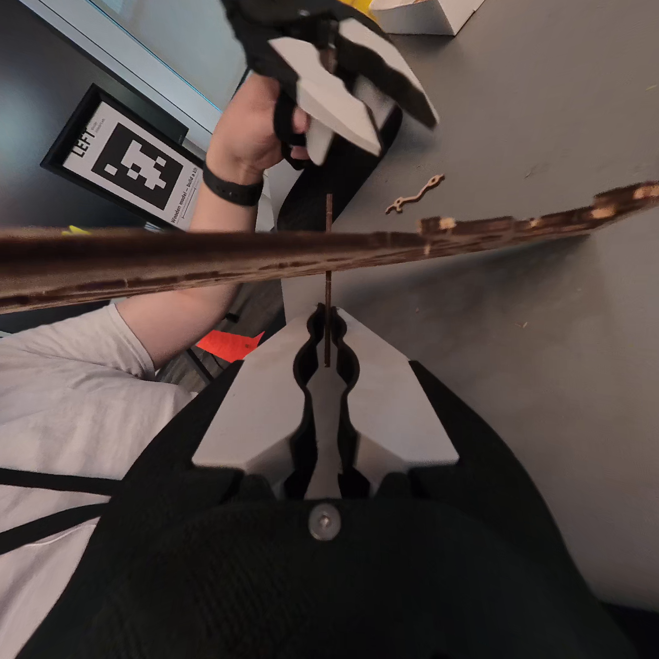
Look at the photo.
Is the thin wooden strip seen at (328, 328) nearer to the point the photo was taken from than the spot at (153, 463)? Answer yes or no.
No
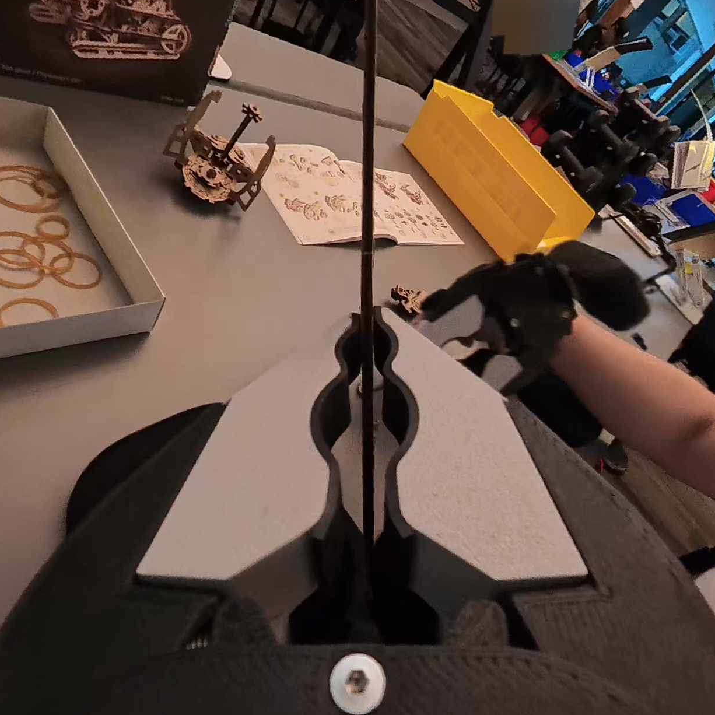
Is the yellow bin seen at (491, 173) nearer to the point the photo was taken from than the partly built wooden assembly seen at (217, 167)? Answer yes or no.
No
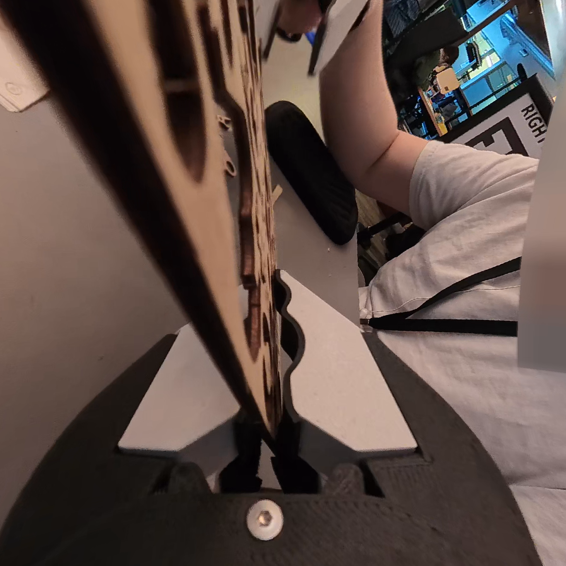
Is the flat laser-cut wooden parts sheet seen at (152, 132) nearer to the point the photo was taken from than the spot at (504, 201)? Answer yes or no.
Yes
